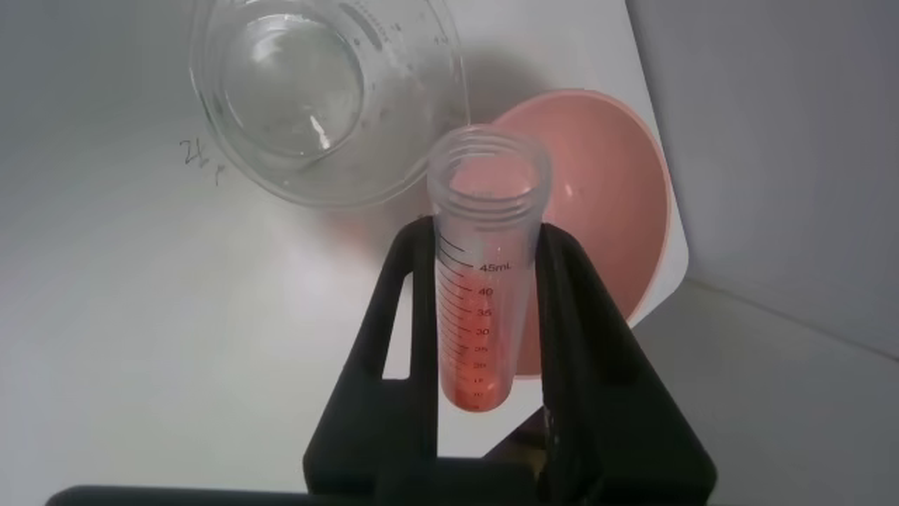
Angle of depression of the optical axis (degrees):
59
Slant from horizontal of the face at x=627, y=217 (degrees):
65
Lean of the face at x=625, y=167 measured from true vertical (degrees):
27
